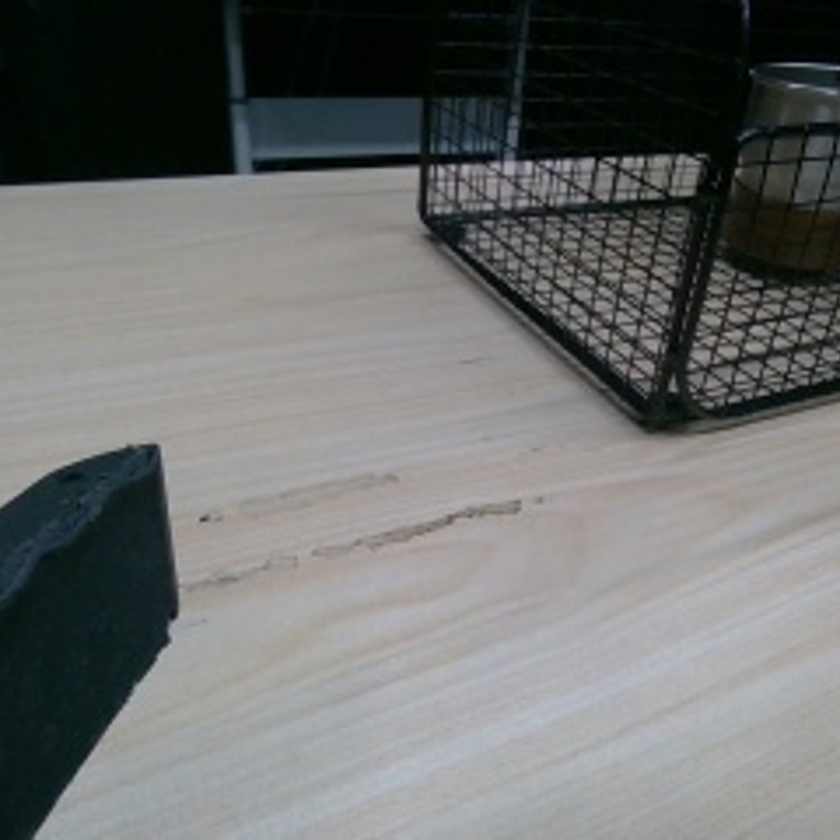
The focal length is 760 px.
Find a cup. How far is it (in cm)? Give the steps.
Location: (789, 250)
Edge pixels: (782, 276), (838, 67)
Apparent size = sqrt((838 - 782)**2 + (276 - 67)**2) = 216 px
Physical size ~ 11.2 cm
Depth = focal length * physical size / apparent size = 760 * 11.2 / 216 = 39.4 cm
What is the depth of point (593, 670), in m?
0.174
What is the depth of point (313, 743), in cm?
15.4
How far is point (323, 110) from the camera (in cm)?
195.8
